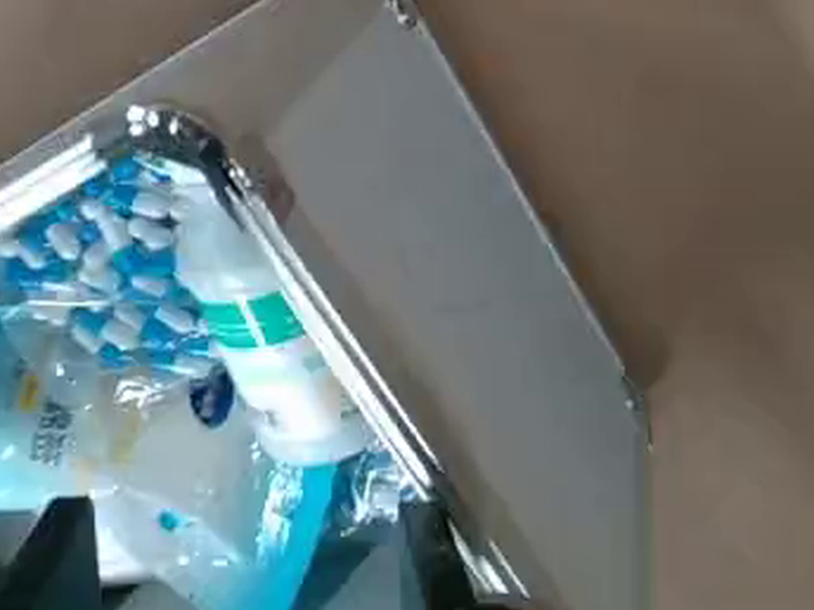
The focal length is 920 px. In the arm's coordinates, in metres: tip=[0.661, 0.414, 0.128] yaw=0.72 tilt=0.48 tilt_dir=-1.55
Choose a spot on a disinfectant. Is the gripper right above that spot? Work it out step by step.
Disinfectant: pixel (268, 348)
Spot straight below the gripper: (415, 208)
Gap right in the picture: about -0.024 m
Gap up in the picture: about -0.015 m
Picture right, in the arm's axes = (cos(yaw), sin(yaw)) = (cos(0.72), sin(0.72)) = (0.752, 0.659)
Picture up, in the arm's axes = (-sin(yaw), cos(yaw)) = (-0.659, 0.752)
Move = gap right * picture right + gap up * picture up = -0.024 * (0.752, 0.659) + (-0.015) * (-0.659, 0.752) = (-0.008, -0.027) m
Target = tip + move = (0.661, 0.414) + (-0.008, -0.027) = (0.653, 0.387) m
Length of the move = sqrt((-0.008)^2 + (-0.027)^2) = 0.028 m
Lined up (within 0.02 m)? 0.028 >= 0.02, so no
